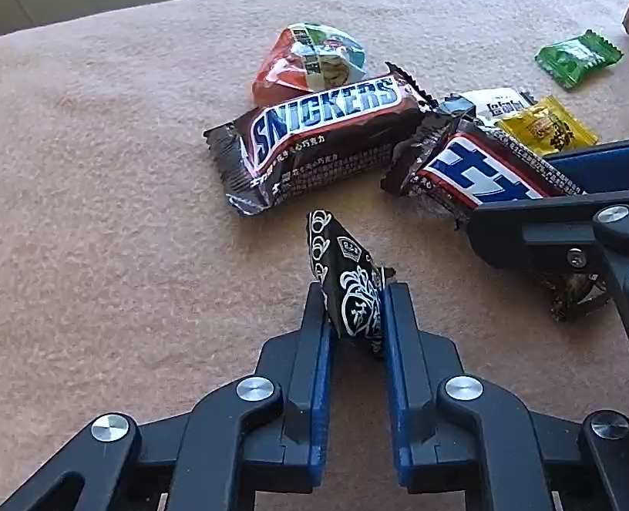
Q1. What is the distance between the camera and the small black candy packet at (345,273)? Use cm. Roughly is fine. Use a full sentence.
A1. From the lens, the small black candy packet at (345,273) is about 11 centimeters away.

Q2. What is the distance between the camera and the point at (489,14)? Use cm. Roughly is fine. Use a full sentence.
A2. From the lens, the point at (489,14) is about 20 centimeters away.

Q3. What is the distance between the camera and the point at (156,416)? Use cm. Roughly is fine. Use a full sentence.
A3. From the lens, the point at (156,416) is about 11 centimeters away.

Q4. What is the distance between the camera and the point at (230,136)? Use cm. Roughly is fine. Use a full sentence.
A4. From the lens, the point at (230,136) is about 15 centimeters away.

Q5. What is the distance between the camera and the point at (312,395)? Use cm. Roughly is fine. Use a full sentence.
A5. From the lens, the point at (312,395) is about 8 centimeters away.

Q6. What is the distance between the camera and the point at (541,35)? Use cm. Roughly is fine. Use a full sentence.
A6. From the lens, the point at (541,35) is about 20 centimeters away.

